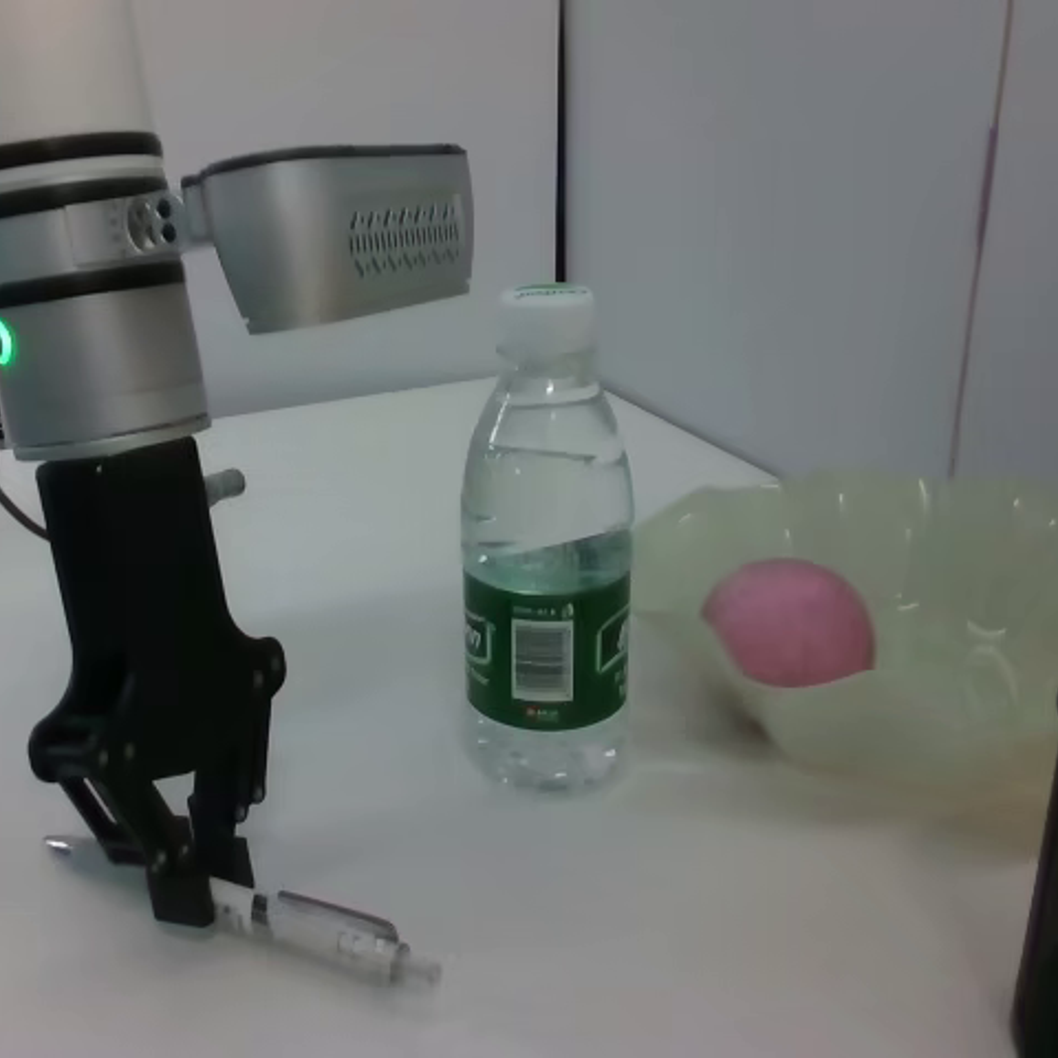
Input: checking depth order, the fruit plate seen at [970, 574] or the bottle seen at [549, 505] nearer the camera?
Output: the bottle
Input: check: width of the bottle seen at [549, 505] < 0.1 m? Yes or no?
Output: yes
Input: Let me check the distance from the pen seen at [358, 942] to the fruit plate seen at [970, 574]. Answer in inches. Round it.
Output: ~13 in
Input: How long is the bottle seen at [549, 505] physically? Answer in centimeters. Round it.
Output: ~18 cm
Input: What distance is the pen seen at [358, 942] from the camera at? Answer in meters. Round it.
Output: ~0.41 m
